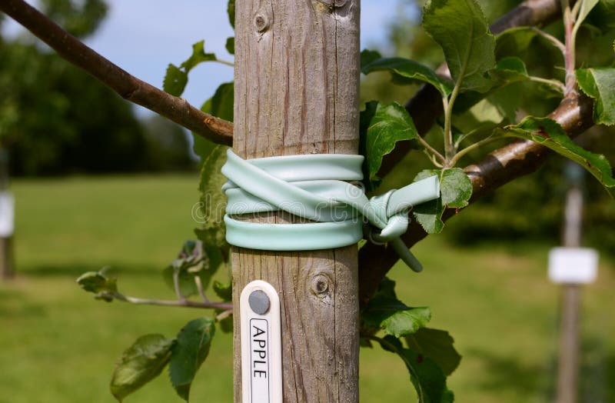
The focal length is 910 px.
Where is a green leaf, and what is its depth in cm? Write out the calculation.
Location: (212, 199)
Edge pixels: (211, 245), (215, 146)
Size in the image = √((215 − 211)² + (245 − 146)²) = 99 px
Actual size ≈ 6.8 cm
Distance from the camera = focal length × actual size ÷ size in the image = 910 × 6.8 ÷ 99 = 62.5 cm
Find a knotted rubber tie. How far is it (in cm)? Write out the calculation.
Location: (316, 204)
Edge pixels: (222, 190), (439, 196)
Size in the image = √((439 − 222)² + (196 − 190)²) = 217 px
Actual size ≈ 12.5 cm
Distance from the camera = focal length × actual size ÷ size in the image = 910 × 12.5 ÷ 217 = 52.4 cm
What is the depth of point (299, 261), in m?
0.523
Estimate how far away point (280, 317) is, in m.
0.525
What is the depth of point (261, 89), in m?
0.529
